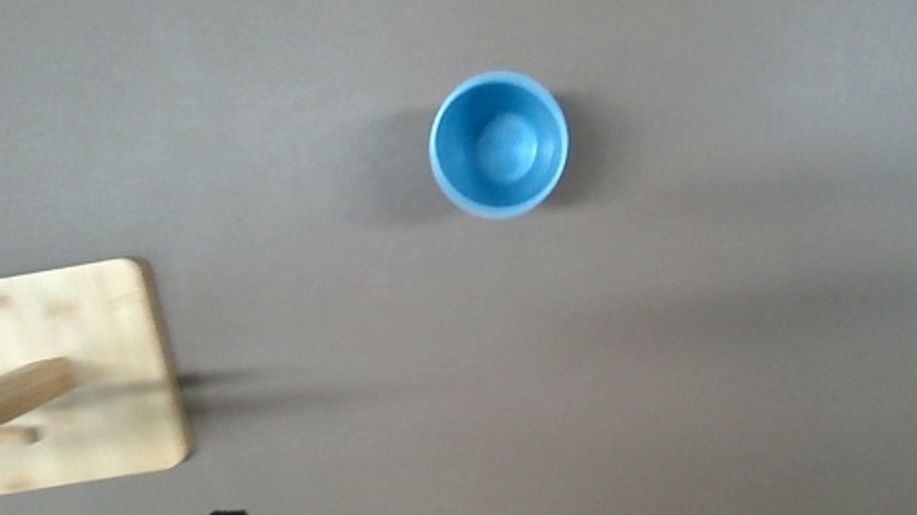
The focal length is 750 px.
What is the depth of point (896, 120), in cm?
52.4
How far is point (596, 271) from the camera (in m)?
0.541
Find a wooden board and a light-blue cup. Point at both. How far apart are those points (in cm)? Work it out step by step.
Wooden board: at (91, 314), depth ≈ 53.5 cm
Light-blue cup: at (500, 127), depth ≈ 52.3 cm
Offset across the image ≈ 32.4 cm
Depth offset = 53.5 - 52.3 = 1.2 cm
Straight-line distance = sqrt(offset across the image^2 + depth offset^2) = sqrt(32.4^2 + 1.2^2) = 32.4 cm
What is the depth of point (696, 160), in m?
0.528
